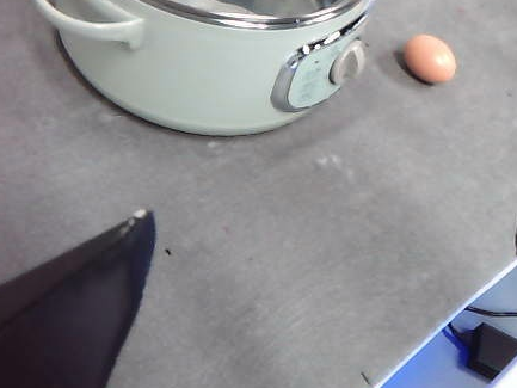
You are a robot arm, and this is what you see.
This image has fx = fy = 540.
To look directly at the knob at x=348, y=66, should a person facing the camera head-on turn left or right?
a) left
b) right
a
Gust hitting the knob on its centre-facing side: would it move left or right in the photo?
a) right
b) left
a
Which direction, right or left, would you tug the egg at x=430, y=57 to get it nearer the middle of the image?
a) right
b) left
b
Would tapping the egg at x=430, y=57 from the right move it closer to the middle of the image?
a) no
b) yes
b
